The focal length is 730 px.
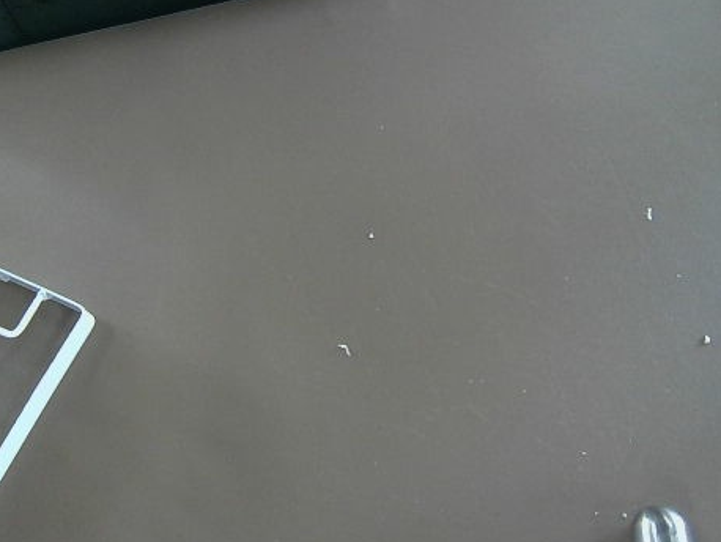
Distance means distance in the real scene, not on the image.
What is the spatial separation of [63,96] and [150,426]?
20.4cm

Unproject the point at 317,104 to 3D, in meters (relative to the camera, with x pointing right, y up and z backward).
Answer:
(-0.025, 0.095, -0.419)

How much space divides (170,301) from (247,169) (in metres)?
0.085

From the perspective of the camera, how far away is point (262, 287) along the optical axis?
0.377 m

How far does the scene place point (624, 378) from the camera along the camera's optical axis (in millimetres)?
355

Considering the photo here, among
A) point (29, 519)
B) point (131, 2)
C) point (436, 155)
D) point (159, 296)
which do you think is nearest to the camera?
point (29, 519)

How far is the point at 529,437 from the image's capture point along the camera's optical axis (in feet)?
1.132

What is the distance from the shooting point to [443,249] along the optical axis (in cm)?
38.3

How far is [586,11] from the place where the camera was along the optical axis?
0.441 metres

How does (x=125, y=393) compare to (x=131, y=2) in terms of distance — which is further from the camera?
(x=131, y=2)

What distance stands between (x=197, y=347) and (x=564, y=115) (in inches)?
9.35

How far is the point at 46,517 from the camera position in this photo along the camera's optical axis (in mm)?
335

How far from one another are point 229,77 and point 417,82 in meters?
0.110

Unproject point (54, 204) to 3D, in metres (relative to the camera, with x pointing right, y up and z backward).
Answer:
(-0.167, 0.037, -0.398)

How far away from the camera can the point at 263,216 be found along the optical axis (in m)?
0.393

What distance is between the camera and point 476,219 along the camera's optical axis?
0.389 meters

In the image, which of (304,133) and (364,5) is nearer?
(304,133)

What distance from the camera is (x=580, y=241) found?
38.3cm

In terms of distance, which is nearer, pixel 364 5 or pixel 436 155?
pixel 436 155

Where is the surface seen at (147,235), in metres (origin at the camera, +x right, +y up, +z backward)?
(-0.114, 0.019, -0.389)

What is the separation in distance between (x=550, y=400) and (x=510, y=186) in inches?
4.61

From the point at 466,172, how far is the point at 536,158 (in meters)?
0.039

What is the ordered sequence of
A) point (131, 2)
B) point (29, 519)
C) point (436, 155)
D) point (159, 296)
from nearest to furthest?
point (29, 519) → point (159, 296) → point (436, 155) → point (131, 2)
